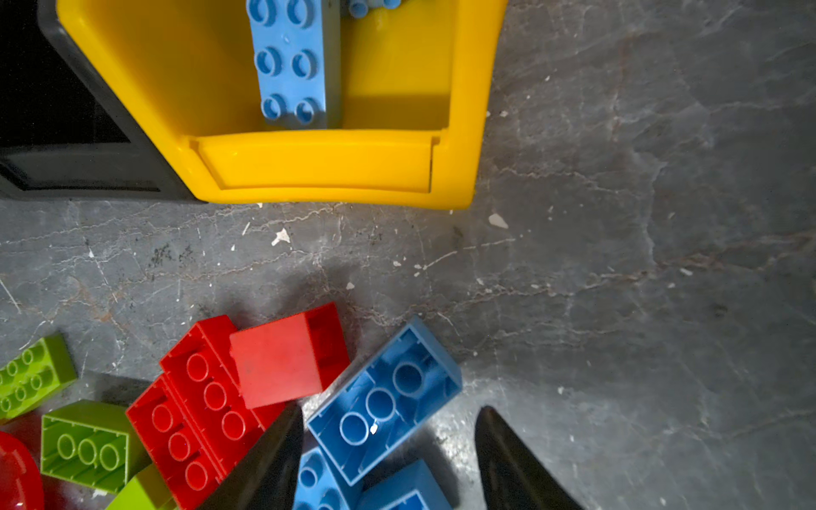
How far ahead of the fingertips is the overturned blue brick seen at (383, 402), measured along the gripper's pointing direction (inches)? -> Close to 0.9 in.
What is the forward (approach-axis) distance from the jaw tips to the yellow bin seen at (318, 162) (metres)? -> Looks like 0.048 m.
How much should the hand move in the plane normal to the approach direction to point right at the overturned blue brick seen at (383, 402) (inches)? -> It's 0.1 in to the left and 0.8 in down.
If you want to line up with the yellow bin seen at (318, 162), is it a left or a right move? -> Left, I think.
